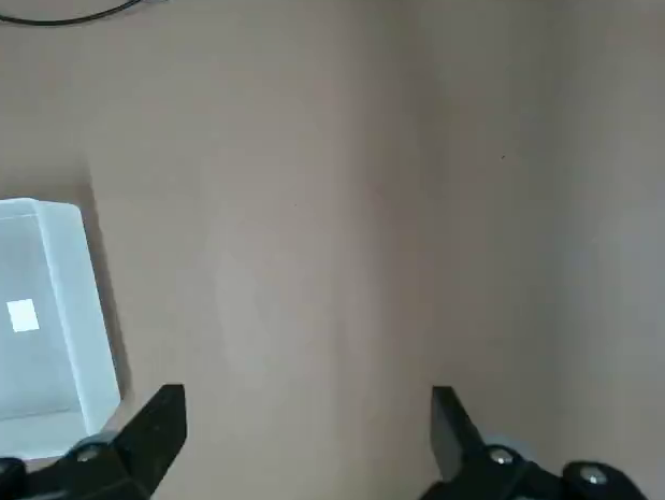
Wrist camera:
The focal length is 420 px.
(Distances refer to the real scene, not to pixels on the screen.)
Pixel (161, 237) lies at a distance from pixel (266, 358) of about 23.1 cm.
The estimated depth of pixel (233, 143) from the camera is 57.4 cm.
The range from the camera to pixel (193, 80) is 56.3 cm.
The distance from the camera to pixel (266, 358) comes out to 61.2 cm.
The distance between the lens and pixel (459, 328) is 61.4 cm.
